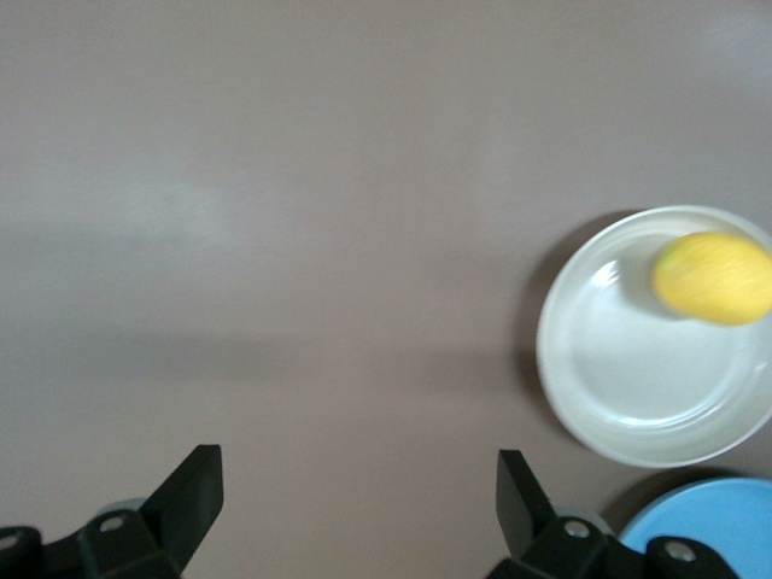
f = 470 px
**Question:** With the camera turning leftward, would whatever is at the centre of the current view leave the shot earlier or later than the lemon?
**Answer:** Later.

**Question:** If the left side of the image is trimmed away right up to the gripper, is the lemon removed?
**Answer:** No.

